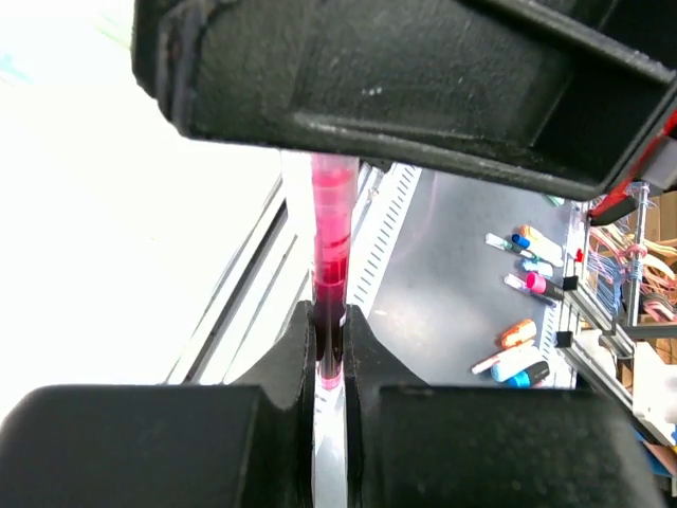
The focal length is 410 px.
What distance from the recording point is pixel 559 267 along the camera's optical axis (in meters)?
0.724

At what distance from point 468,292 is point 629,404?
482 millimetres

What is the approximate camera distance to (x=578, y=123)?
78 mm

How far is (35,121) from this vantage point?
28.8cm

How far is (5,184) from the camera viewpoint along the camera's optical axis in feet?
0.893

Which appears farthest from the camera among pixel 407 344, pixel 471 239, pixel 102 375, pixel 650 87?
pixel 471 239

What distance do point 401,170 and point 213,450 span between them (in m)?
0.508

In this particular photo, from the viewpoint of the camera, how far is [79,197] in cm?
29.7

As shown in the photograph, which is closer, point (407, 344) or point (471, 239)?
point (407, 344)

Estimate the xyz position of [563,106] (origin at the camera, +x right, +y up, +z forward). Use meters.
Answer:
(0.043, 0.029, 0.078)

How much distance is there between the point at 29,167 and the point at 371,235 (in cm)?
31.6

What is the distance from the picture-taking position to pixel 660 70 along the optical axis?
0.068 metres

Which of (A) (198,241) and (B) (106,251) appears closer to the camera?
(B) (106,251)

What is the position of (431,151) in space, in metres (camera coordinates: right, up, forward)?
(0.014, 0.016, 0.064)

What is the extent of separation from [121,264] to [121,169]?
0.244 feet

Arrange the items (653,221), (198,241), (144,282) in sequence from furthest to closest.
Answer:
(653,221)
(198,241)
(144,282)

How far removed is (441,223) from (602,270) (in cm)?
197.4

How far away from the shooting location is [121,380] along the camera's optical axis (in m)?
0.292

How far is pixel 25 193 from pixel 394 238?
1.150 ft

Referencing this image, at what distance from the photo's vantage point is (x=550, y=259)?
2.272 ft

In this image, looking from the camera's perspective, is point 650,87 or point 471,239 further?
point 471,239

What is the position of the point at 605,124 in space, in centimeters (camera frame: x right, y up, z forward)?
(5.0, 2.5, 7.6)

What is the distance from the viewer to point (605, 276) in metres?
2.097
